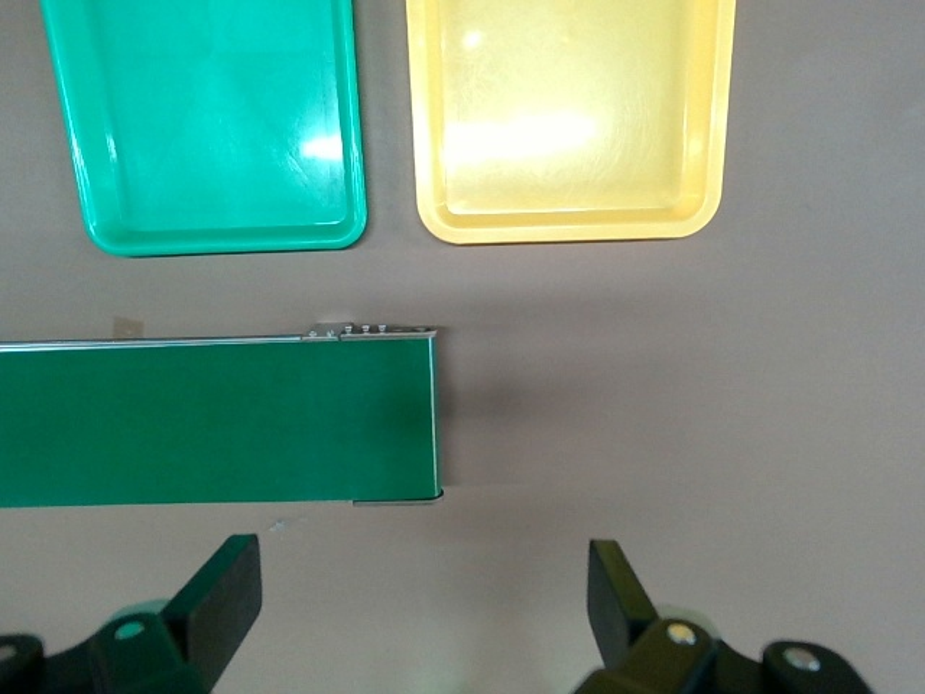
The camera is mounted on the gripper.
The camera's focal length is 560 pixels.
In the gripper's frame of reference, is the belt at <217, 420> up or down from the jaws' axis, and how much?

down by 4.0 centimeters

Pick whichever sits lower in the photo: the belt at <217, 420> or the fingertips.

the fingertips

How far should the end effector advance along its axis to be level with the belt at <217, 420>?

32.6 centimeters

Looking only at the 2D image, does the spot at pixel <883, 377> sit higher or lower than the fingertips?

higher

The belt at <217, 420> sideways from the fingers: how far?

left by 20.5 centimeters

